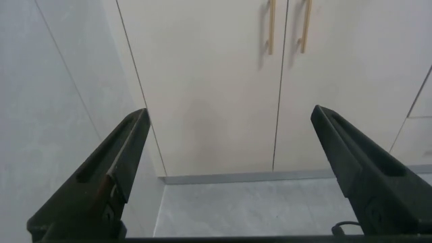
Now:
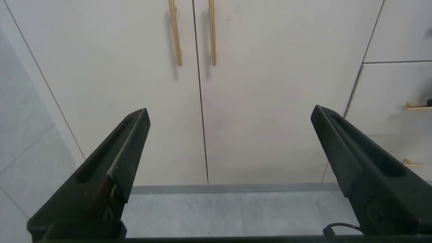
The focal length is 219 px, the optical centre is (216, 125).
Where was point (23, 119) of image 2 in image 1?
[120, 109]
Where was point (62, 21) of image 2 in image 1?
[165, 15]
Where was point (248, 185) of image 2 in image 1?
[308, 171]
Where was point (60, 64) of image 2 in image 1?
[154, 56]
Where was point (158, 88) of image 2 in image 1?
[243, 77]
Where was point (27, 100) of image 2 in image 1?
[122, 91]
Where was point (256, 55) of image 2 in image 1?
[339, 42]
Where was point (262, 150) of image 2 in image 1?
hidden
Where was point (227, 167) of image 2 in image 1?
[292, 154]
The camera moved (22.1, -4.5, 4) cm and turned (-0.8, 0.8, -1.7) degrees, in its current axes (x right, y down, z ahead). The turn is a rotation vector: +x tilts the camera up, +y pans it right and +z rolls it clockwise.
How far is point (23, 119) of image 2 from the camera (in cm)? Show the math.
Match in image 1: (120, 109)
Lens distortion: too large to triangulate
Depth ≈ 53.5 cm
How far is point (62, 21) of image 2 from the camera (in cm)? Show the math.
Match in image 1: (165, 15)
Lens distortion: too large to triangulate
Depth ≈ 47.4 cm
